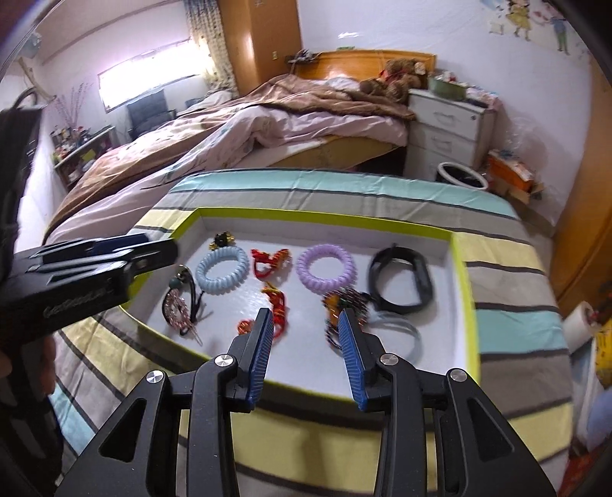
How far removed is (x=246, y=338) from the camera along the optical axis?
9.5 cm

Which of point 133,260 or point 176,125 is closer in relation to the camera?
point 133,260

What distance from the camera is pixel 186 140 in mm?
760

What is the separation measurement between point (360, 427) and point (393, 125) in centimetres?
115.6

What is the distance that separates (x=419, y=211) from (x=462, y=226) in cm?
5.8

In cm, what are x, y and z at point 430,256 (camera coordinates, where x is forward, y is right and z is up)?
(20.3, 12.2, 0.0)

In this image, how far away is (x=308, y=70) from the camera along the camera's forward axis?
5.690ft

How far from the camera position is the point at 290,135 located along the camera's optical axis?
0.80 meters

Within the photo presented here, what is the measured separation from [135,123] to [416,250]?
2.84 meters

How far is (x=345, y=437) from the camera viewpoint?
0.12m

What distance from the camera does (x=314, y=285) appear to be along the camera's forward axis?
195mm

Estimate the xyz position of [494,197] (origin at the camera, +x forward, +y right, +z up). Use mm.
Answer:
(270, 297, 92)

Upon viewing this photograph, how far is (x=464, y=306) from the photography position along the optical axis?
0.14 metres

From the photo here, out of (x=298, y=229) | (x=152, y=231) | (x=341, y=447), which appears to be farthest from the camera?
(x=152, y=231)

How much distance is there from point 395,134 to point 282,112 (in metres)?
0.55

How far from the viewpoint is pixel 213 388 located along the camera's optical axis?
63mm

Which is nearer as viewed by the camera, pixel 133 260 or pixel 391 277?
pixel 133 260

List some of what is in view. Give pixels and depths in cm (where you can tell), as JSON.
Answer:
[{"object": "black wristband", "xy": [402, 285], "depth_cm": 19.0}, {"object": "bead bracelet", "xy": [344, 301]}, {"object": "black beaded hairband", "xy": [179, 310], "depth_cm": 18.8}, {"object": "purple coil band", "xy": [325, 267]}, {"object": "blue coil band", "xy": [222, 269]}]
